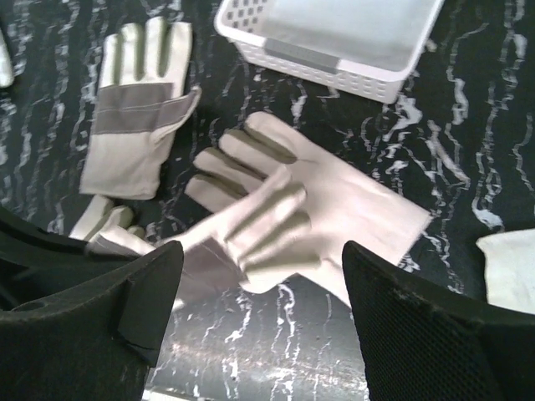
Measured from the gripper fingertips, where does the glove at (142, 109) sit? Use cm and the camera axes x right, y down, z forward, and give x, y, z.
(-17.0, -15.0, 29.8)
